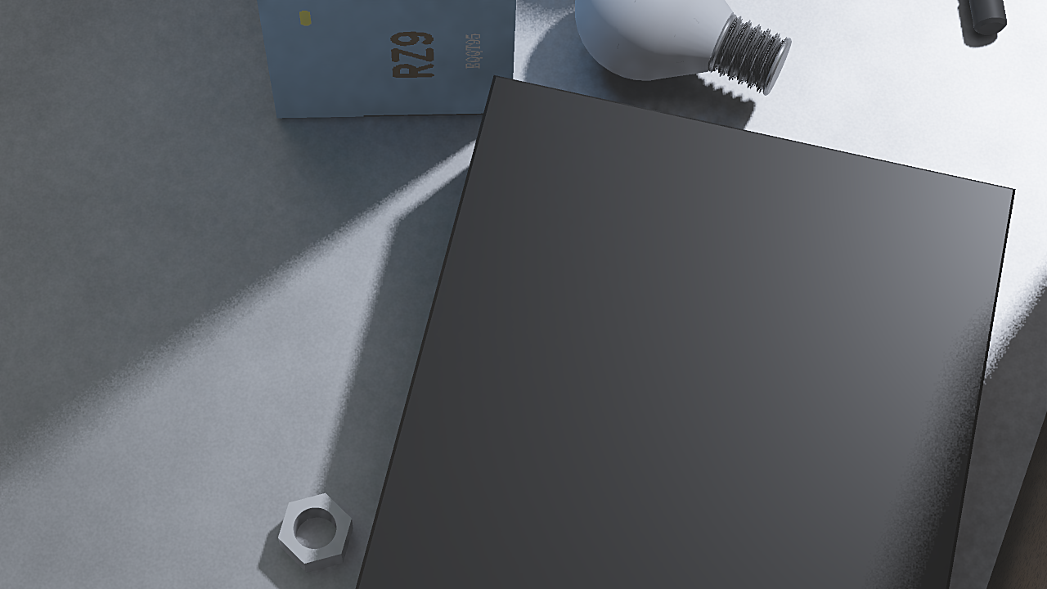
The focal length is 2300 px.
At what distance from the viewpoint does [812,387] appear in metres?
0.543

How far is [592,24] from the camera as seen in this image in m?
0.598

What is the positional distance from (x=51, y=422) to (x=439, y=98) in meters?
0.131

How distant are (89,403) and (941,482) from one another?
21.3cm

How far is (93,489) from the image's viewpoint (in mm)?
574

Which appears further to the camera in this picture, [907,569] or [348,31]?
[348,31]

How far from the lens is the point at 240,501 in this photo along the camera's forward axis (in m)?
0.574

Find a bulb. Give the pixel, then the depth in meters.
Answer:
(679, 40), 0.594 meters

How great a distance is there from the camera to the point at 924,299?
1.812ft

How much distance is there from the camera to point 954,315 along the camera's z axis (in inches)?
21.69

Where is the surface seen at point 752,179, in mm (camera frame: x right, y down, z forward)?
(56, -28, 563)

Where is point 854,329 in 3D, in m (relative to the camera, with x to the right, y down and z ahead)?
(0.079, 0.008, 0.549)

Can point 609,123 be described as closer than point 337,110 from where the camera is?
Yes

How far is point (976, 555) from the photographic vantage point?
0.573 meters

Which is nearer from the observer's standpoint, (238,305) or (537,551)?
(537,551)

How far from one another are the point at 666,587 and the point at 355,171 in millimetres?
152

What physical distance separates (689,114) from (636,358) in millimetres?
98

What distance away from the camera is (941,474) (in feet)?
1.757
